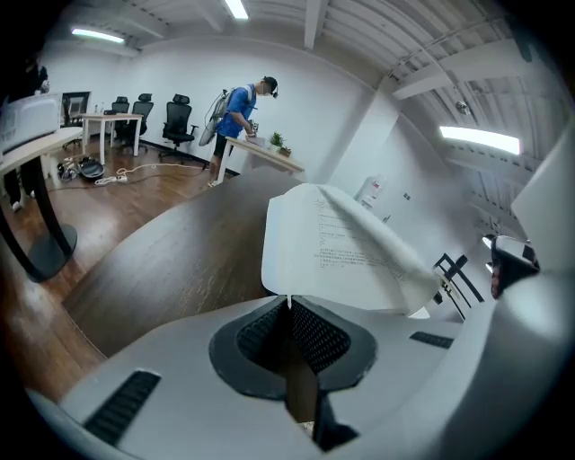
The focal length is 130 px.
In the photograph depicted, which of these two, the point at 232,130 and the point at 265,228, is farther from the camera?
the point at 232,130

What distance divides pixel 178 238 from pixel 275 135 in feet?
7.09

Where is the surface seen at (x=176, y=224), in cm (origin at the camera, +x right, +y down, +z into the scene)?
(-16.3, -0.8, 16.3)

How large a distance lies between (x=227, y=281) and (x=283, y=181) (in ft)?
1.62

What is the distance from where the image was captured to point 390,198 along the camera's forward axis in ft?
8.48

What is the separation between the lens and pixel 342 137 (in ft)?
6.82

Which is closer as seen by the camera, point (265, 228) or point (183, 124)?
point (265, 228)

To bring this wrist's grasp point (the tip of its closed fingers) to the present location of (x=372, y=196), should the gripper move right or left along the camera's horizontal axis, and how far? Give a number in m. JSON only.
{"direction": "right", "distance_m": 1.584}

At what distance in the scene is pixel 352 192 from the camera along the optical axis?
2419 millimetres

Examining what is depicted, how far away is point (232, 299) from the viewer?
12.9 centimetres

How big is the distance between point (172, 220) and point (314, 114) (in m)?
2.71

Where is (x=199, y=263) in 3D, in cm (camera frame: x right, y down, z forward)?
(-10.7, 4.1, 14.1)

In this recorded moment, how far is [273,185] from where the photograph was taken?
46.2cm

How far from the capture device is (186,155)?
2.29 m

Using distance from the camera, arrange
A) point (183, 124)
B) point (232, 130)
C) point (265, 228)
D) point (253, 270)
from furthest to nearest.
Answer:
point (183, 124) → point (232, 130) → point (265, 228) → point (253, 270)

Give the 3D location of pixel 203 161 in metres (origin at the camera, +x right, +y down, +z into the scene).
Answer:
(-1.797, -1.436, 2.396)

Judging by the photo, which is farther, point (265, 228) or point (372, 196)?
point (372, 196)

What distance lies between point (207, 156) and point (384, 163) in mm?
3624

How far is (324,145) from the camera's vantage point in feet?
7.18

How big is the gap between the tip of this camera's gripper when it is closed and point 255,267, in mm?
85

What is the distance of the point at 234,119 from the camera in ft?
3.98

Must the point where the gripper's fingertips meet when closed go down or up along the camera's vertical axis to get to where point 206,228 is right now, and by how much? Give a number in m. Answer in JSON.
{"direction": "up", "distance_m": 0.054}

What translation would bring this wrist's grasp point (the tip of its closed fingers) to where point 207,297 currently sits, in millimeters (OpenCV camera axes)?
(-91, 17, 8)

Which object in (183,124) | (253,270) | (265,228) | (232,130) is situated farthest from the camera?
(183,124)

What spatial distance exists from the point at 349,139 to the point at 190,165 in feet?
9.85

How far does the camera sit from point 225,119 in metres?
1.26

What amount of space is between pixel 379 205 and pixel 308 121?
7.473ft
